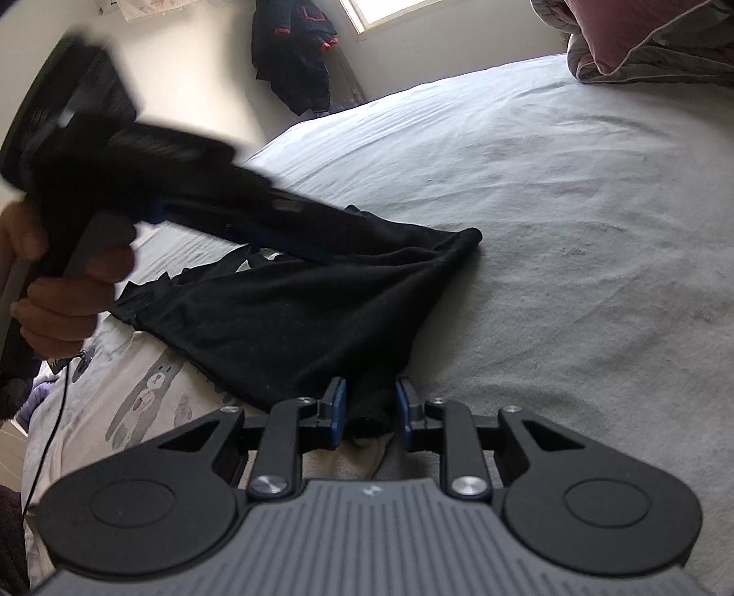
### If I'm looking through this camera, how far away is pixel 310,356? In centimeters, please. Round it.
approx. 17 cm

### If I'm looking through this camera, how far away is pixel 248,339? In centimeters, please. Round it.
approx. 21 cm

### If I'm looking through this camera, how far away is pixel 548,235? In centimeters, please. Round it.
approx. 18 cm

